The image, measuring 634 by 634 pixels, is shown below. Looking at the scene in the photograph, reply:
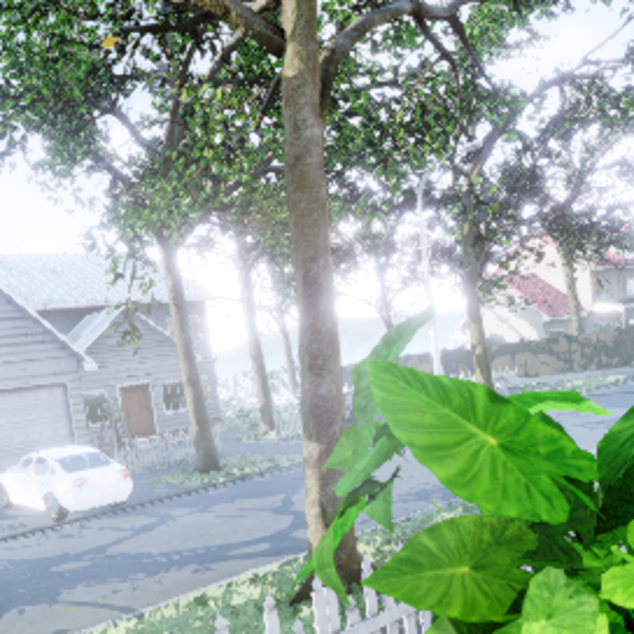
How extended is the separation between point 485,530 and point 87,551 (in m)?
11.6

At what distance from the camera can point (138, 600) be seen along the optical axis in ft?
29.0

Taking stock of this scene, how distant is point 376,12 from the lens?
10579 millimetres

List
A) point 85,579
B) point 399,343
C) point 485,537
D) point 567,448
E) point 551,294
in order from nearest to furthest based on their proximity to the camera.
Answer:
1. point 567,448
2. point 485,537
3. point 399,343
4. point 85,579
5. point 551,294

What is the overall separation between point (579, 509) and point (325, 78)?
330 inches

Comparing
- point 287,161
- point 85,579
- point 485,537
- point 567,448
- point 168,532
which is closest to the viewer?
point 567,448

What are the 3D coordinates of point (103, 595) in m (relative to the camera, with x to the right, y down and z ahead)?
(-2.83, 3.71, 9.15)

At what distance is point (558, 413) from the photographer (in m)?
25.4

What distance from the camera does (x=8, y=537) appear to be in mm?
13925

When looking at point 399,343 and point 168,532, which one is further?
point 168,532

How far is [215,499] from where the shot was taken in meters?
15.9

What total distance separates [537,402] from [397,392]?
1.15m

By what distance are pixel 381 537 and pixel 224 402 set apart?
136 feet

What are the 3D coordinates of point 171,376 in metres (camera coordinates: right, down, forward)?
(-6.26, 2.63, 30.90)

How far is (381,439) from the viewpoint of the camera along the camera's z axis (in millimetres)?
2582

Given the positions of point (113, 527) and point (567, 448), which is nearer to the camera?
point (567, 448)

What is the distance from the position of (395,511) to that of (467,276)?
720 inches

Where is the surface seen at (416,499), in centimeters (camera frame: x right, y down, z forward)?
(170, 338, 1358)

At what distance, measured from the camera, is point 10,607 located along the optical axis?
8.96 metres

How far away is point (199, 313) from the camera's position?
36.4 meters

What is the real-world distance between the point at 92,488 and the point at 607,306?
47252mm

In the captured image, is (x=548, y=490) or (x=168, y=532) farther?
(x=168, y=532)

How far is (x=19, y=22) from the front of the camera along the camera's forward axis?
13.8 m
